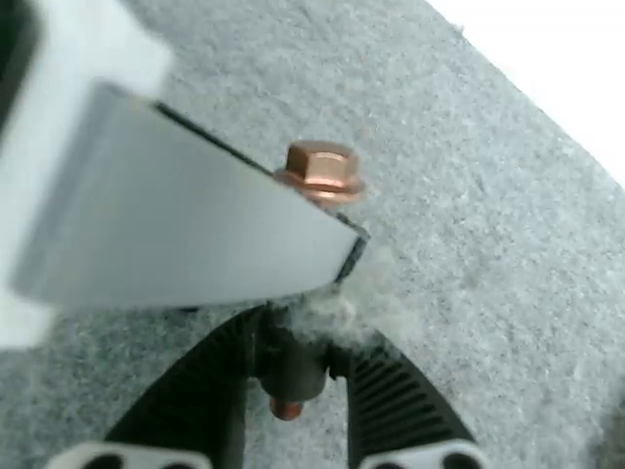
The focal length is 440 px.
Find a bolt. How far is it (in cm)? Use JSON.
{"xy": [319, 170], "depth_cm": 8.8}
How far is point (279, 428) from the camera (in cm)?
17.0
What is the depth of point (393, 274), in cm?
23.5
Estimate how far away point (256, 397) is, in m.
0.17
